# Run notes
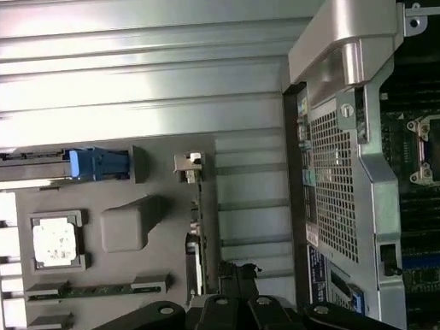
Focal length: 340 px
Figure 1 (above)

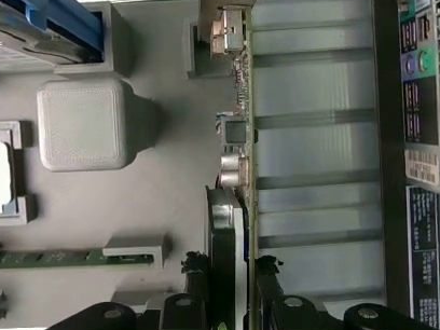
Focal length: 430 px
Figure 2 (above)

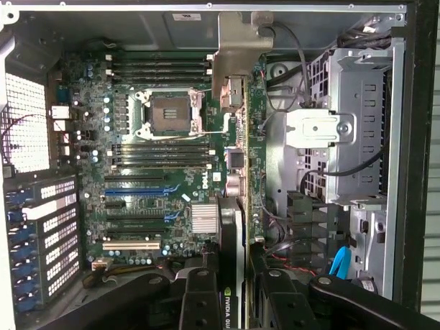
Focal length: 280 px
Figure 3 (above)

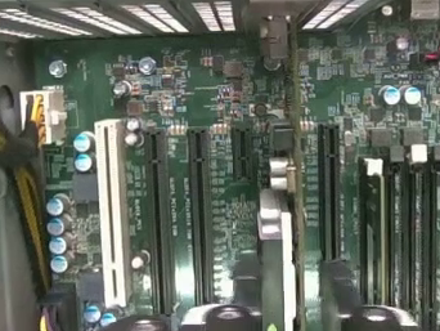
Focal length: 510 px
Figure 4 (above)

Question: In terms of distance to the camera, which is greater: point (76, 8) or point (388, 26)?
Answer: Between point (388, 26) and point (76, 8), the one that lies farther from the camera is point (388, 26).

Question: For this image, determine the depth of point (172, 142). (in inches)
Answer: Point (172, 142) lies at roughly 9.7 inches from the camera.

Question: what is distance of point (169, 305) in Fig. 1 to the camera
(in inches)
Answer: The camera is separated from point (169, 305) in Fig. 1 by 4.0 inches.

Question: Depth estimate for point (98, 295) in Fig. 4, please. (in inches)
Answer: The z-distance from the camera to point (98, 295) in Fig. 4 is 10.0 inches.

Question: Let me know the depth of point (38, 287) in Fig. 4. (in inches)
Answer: The estimated depth of point (38, 287) in Fig. 4 from the camera is 10.0 inches.

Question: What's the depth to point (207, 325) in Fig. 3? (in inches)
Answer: The image puts point (207, 325) in Fig. 3 at a depth of 2.9 inches.

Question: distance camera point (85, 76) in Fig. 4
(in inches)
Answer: Point (85, 76) in Fig. 4 is at a depth of 9.5 inches.

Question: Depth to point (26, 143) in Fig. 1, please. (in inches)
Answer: The camera sees point (26, 143) in Fig. 1 at a depth of 14.7 inches.

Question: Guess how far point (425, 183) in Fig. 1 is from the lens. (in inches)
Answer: The range from the camera to point (425, 183) in Fig. 1 is 14.1 inches.

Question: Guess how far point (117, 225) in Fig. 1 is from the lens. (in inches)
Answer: The z-distance from the camera to point (117, 225) in Fig. 1 is 8.9 inches.

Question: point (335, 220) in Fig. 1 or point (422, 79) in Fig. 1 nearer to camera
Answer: Between point (335, 220) in Fig. 1 and point (422, 79) in Fig. 1, the one that comes first in depth is point (335, 220) in Fig. 1.

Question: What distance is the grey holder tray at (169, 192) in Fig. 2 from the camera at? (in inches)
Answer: The distance from the camera to the grey holder tray at (169, 192) in Fig. 2 is 11.0 inches.

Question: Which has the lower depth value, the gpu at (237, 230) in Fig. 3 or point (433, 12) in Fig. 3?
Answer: Depth-wise, of the gpu at (237, 230) in Fig. 3 and point (433, 12) in Fig. 3, the nearer is the gpu at (237, 230) in Fig. 3.

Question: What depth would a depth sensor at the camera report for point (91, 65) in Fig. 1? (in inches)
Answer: The estimated depth of point (91, 65) in Fig. 1 from the camera is 14.7 inches.

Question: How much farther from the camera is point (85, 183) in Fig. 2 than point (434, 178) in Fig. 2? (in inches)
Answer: The distance from the camera to point (85, 183) in Fig. 2 exceeds that to point (434, 178) in Fig. 2 by 1.6 inches.

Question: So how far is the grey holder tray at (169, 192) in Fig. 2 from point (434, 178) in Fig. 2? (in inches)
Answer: In the real scene, the grey holder tray at (169, 192) in Fig. 2 and point (434, 178) in Fig. 2 are separated by 6.2 inches, point to point.

